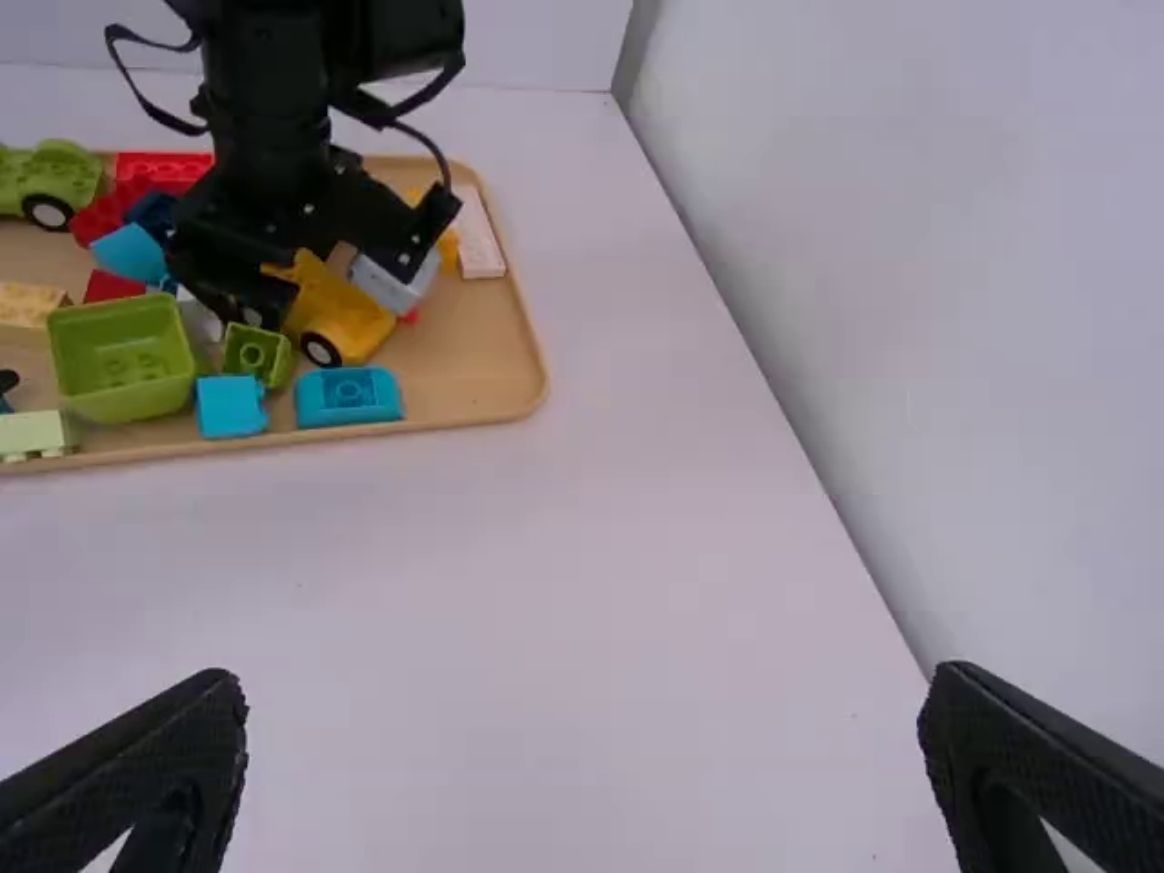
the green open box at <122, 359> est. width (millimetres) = 71
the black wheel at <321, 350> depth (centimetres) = 44.8
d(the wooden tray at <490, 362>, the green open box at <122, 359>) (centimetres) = 22.0
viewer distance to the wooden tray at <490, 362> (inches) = 19.5
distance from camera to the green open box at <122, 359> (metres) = 0.407
